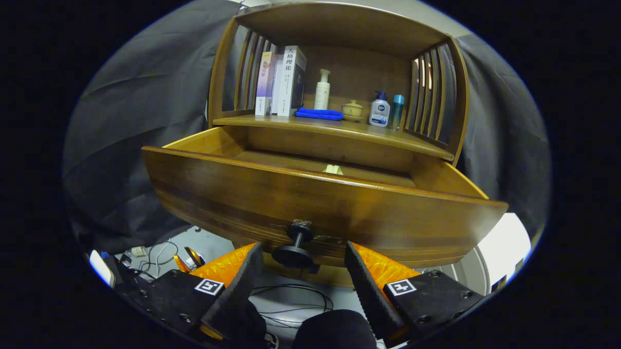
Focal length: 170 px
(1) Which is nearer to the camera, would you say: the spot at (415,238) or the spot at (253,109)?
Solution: the spot at (415,238)
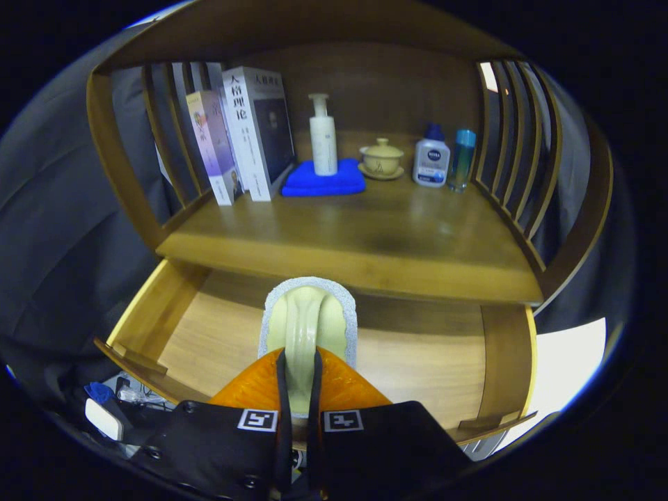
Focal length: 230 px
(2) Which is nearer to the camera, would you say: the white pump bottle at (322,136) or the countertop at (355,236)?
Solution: the countertop
